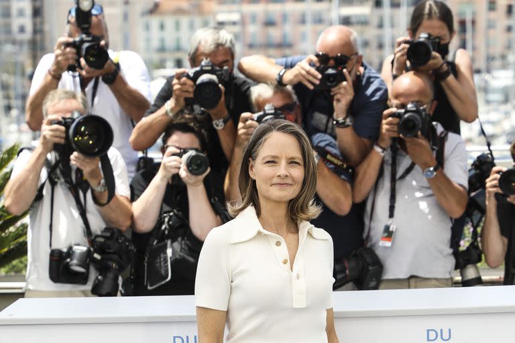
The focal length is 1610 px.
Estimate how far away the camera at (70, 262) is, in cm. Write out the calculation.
Opposite edges: (49, 264), (90, 264)
Actual size ≈ 17.8 cm
Size in the image = 90 − 49 = 41 px
Distance = focal length × actual size / size in the image = 1610 × 17.8 / 41 = 699.0 cm
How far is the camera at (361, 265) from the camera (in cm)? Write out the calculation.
Opposite edges: (333, 268), (383, 268)
Actual size ≈ 22.5 cm
Size in the image = 383 − 333 = 50 px
Distance = focal length × actual size / size in the image = 1610 × 22.5 / 50 = 724.5 cm
